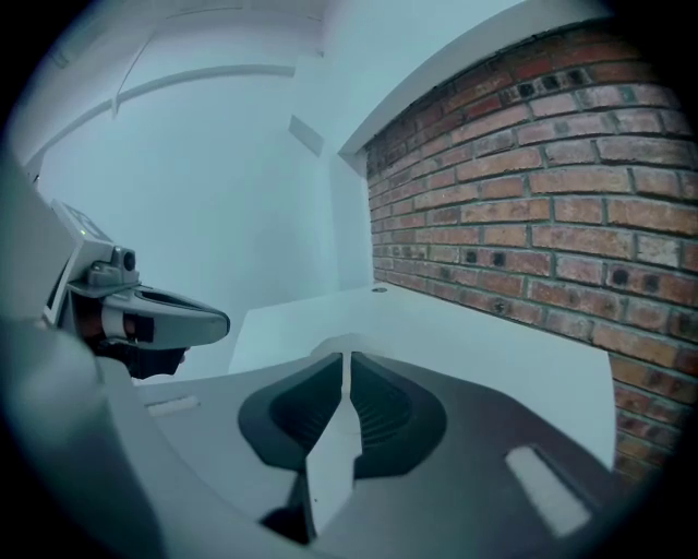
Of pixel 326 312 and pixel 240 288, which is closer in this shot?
pixel 326 312

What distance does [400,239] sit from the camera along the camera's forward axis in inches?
24.43

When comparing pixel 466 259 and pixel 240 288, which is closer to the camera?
pixel 466 259

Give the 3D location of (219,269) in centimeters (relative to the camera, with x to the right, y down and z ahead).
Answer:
(-61.6, -3.8, 66.2)

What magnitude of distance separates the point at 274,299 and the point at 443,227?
0.784 meters

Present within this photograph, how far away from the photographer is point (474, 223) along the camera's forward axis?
0.357 meters

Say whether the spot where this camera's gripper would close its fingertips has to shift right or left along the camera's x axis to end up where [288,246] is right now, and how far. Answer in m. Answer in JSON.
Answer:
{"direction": "left", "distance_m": 0.295}

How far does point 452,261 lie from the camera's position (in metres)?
0.438

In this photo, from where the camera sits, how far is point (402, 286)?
0.647 m

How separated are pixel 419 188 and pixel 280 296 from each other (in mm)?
765

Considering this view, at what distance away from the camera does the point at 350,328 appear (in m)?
0.385

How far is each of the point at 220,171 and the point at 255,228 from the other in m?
0.343

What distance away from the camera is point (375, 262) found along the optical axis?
799 millimetres

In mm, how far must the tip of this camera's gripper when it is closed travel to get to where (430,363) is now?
216

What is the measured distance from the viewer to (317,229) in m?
0.815

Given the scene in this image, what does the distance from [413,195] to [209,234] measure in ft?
2.903

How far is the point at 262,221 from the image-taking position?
70.7 cm

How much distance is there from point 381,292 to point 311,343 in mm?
369

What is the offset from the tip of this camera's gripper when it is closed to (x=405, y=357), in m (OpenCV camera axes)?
(0.104, 0.088, 0.159)

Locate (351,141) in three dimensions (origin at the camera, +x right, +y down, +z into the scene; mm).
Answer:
(7, -581, 590)

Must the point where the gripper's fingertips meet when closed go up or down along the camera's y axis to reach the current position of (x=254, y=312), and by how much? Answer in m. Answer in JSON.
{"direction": "down", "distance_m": 0.068}

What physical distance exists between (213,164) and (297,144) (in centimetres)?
43.3

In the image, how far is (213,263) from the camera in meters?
0.646

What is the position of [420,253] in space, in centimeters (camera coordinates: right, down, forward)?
(24.4, -8.1, 54.3)

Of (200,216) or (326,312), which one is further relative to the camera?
(200,216)

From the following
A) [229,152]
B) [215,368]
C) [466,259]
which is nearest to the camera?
[466,259]

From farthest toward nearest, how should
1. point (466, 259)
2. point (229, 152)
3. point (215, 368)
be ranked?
point (215, 368), point (229, 152), point (466, 259)
